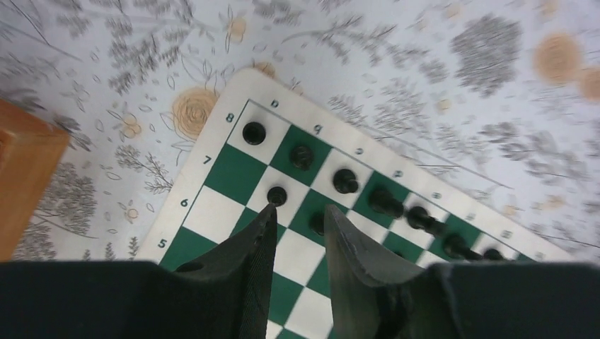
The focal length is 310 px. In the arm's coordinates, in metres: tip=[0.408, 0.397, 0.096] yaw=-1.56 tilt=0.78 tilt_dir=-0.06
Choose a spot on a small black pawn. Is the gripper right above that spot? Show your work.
Small black pawn: pixel (344, 176)
Where the gripper would land: (294, 184)
Gap right in the picture ≈ 0.038 m
Gap up in the picture ≈ 0.007 m
Picture right, in the arm's axes = (cos(yaw), sin(yaw)) = (cos(-1.56), sin(-1.56)) = (0.011, -1.000)
Picture up, in the arm's axes = (-sin(yaw), cos(yaw)) = (1.000, 0.011)
Move = gap right · picture right + gap up · picture up = 0.038 · (0.011, -1.000) + 0.007 · (1.000, 0.011) = (0.007, -0.038) m
Target = tip + move = (0.408, 0.397) + (0.007, -0.038) = (0.415, 0.359) m
Length of the move = √(0.007² + (-0.038)²) = 0.039 m
Lined up (within 0.02 m)? 0.039 ≥ 0.02, so no
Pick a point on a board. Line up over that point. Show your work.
Board: pixel (232, 169)
Where the gripper would land: (294, 184)
Gap right in the picture ≈ -0.048 m
Gap up in the picture ≈ 0.013 m
Picture right, in the arm's axes = (cos(yaw), sin(yaw)) = (cos(-1.56), sin(-1.56)) = (0.011, -1.000)
Picture up, in the arm's axes = (-sin(yaw), cos(yaw)) = (1.000, 0.011)
Move = gap right · picture right + gap up · picture up = -0.048 · (0.011, -1.000) + 0.013 · (1.000, 0.011) = (0.012, 0.048) m
Target = tip + move = (0.408, 0.397) + (0.012, 0.048) = (0.420, 0.445) m
Length of the move = √(0.012² + 0.048²) = 0.049 m
Lined up before the move (within 0.02 m)? 0.049 ≥ 0.02, so no
